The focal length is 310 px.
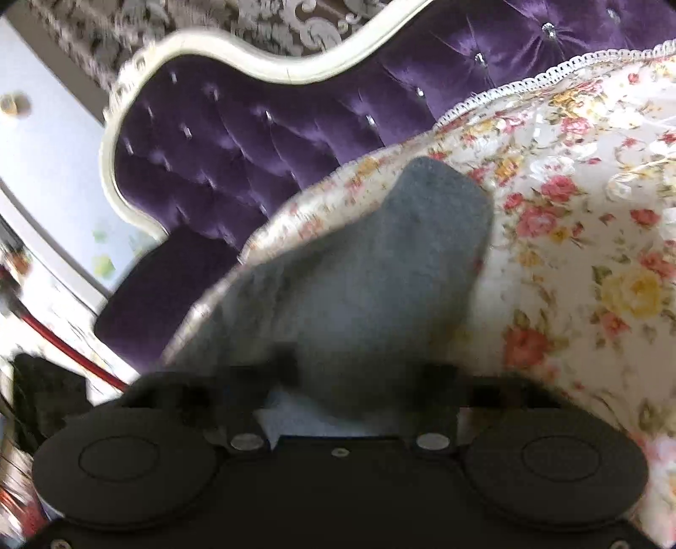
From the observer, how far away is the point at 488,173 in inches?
8.23

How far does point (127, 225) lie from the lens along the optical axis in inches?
28.52

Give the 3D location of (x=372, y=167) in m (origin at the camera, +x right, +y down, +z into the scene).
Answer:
(0.036, -0.130, 0.358)

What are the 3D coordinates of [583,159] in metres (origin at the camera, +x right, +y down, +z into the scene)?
(0.150, -0.074, 0.144)

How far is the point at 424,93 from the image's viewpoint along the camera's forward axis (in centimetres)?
35.1

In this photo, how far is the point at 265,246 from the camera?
54.0 cm

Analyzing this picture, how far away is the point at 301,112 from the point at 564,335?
1.629ft

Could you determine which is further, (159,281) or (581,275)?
(159,281)

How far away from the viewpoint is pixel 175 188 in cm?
60.4

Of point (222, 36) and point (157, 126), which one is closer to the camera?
point (222, 36)

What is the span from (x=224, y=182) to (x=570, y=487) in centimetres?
67.0

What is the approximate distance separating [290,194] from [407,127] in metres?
0.270

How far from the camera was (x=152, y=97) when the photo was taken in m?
0.517

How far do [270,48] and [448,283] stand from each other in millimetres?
529

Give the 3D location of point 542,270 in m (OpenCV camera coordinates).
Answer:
(0.097, -0.004, 0.131)

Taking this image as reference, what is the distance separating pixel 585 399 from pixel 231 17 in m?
0.715

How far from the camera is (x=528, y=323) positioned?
0.121 meters

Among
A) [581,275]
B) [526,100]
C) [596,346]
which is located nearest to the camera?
[596,346]

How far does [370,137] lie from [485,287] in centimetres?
36.7

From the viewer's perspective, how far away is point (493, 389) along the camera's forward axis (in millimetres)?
73

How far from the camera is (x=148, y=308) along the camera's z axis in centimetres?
56.9

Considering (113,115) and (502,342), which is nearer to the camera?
(502,342)

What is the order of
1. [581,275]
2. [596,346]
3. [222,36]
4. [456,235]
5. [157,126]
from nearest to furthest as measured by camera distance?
[596,346], [581,275], [456,235], [222,36], [157,126]
